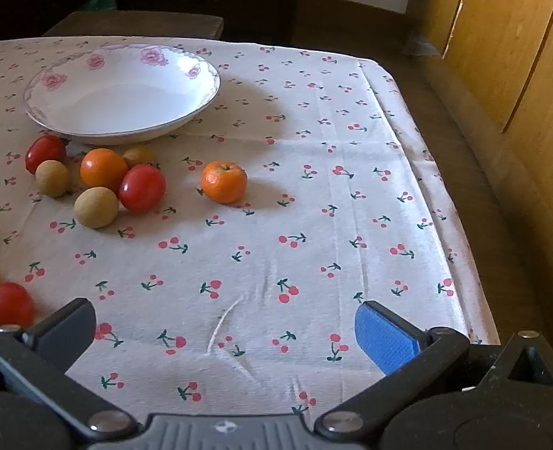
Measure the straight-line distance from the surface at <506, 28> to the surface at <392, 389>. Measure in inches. 38.6 inches.
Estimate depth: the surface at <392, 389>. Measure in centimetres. 6.9 centimetres.
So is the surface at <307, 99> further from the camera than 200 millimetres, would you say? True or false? True.
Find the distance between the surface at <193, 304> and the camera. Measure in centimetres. 22.7 centimetres.
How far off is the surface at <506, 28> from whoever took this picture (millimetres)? 737 millimetres.
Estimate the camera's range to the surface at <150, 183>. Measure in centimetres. 25.9 centimetres.
